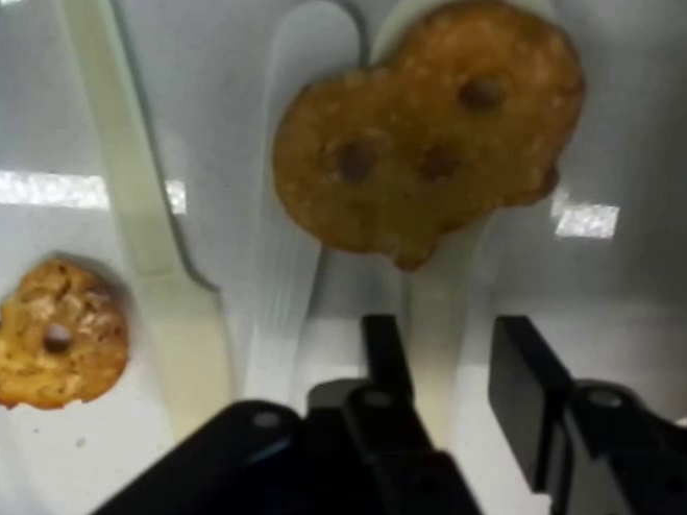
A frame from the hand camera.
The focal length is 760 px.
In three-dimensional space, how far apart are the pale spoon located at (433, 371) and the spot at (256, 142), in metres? 0.068 meters
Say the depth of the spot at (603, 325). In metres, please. 0.180 meters
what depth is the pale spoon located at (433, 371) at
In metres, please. 0.181 meters
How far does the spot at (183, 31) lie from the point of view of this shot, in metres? 0.147 meters
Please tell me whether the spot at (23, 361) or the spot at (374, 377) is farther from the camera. the spot at (23, 361)
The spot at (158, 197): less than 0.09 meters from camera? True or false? false
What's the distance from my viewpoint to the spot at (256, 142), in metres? 0.156 meters
